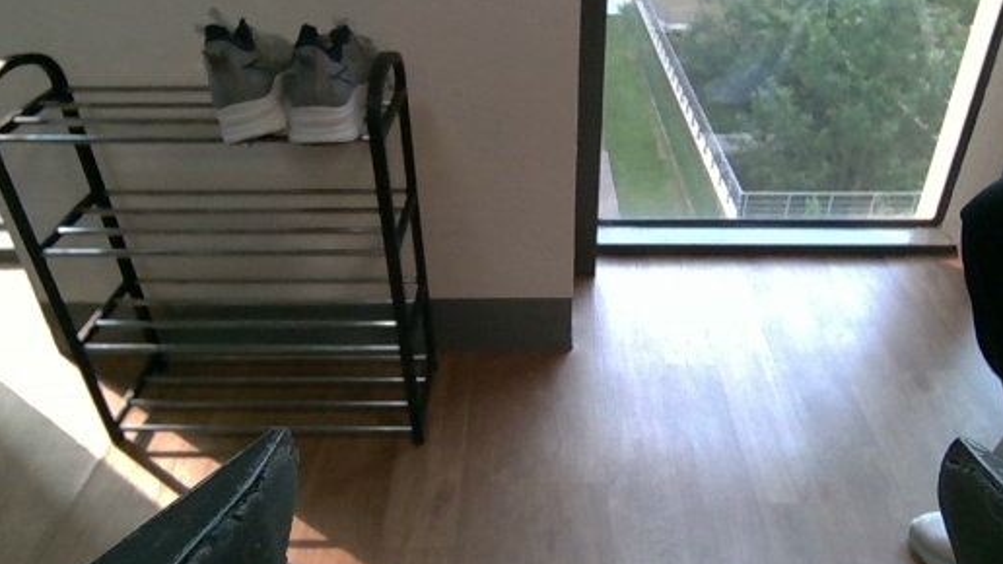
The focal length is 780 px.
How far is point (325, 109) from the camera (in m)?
0.917
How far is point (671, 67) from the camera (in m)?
1.417
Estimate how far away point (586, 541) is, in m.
1.019
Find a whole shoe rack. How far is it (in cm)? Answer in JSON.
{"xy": [125, 207], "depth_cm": 119.3}
